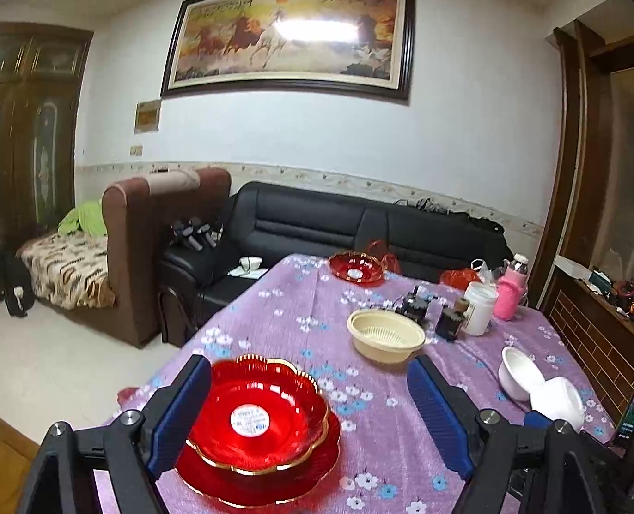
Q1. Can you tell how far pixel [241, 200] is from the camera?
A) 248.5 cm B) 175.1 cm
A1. B

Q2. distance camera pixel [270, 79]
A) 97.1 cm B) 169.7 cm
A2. B

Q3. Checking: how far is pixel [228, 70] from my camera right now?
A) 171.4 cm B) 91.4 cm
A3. A

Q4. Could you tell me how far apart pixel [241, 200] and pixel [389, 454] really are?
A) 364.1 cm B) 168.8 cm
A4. B

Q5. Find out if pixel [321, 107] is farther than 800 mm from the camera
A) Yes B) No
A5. A

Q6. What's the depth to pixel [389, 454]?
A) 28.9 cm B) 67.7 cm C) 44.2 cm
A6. A

